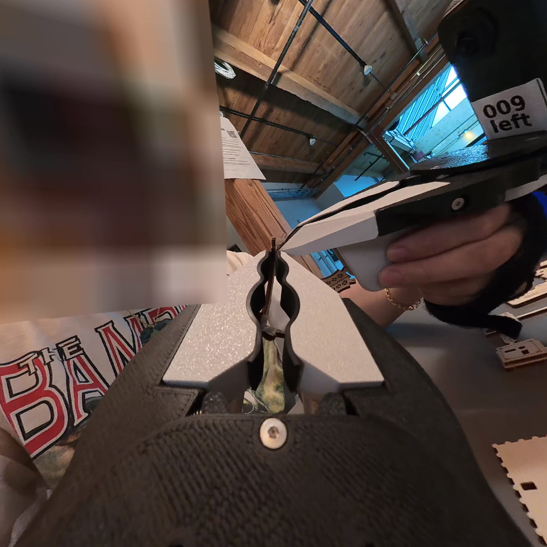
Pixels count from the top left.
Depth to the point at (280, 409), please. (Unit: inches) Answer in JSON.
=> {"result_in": 13.2}
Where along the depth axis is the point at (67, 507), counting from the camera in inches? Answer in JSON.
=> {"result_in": 1.7}
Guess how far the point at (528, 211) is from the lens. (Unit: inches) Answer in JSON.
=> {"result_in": 5.1}
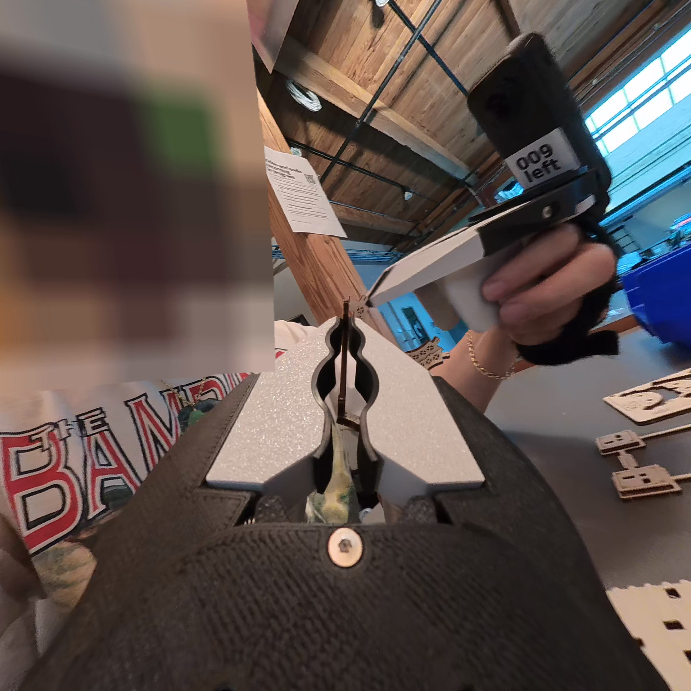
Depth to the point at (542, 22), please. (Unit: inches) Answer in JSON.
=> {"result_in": 120.9}
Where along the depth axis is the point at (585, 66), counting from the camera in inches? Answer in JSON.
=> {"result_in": 146.8}
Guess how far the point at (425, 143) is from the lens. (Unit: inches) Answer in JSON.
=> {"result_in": 136.9}
